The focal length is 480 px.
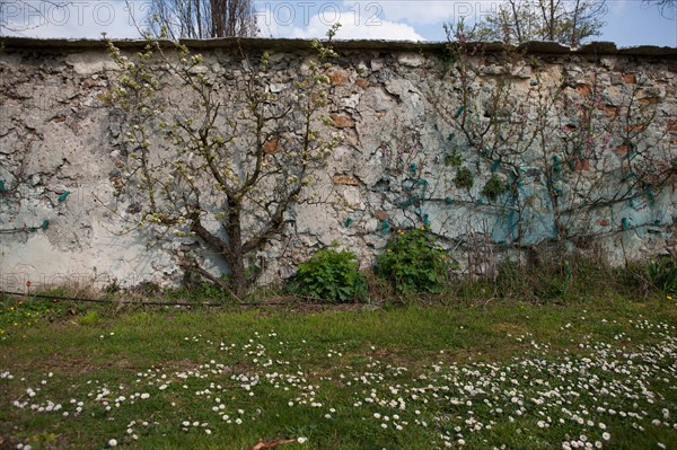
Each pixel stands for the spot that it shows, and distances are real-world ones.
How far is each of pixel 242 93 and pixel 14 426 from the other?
12.9ft

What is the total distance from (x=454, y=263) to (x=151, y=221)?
11.0 feet

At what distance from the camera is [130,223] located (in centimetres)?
542

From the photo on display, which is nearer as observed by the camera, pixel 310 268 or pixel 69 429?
pixel 69 429

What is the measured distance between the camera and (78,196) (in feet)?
17.6

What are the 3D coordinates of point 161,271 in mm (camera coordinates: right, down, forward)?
(-1985, 520, 5430)

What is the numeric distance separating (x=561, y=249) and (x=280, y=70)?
389 centimetres

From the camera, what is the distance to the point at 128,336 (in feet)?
13.6

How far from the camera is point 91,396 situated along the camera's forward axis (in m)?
3.01

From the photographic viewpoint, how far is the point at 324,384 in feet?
10.8

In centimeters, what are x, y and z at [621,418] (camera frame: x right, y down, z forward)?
(168, 116, 288)

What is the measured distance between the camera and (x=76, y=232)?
5355 millimetres

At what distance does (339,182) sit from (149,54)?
2472 millimetres

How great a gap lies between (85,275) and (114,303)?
2.37ft

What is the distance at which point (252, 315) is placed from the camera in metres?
4.78

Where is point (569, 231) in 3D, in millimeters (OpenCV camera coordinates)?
(2771, 81, 5801)

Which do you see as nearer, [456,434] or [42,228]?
[456,434]

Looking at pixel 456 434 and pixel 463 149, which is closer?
pixel 456 434

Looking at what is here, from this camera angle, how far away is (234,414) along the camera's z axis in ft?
9.34

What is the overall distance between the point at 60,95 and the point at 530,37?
36.9ft

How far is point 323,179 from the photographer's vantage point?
18.4ft
